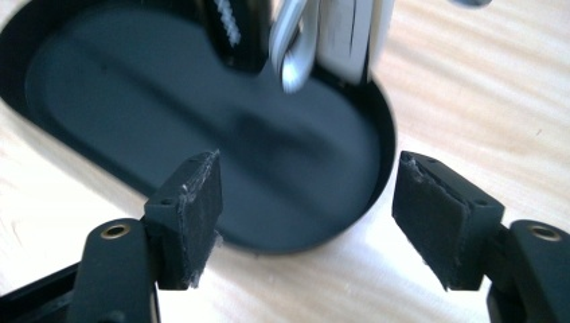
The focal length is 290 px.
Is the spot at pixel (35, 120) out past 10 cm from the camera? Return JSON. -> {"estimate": true}
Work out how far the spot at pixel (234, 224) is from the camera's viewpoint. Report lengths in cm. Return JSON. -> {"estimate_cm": 18.5}
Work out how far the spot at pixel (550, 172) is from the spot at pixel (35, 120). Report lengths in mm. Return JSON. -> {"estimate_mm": 370}
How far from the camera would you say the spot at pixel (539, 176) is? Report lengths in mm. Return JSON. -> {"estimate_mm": 202}
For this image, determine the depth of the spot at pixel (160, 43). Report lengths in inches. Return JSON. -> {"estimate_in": 9.6}
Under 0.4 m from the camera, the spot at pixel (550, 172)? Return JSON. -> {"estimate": true}
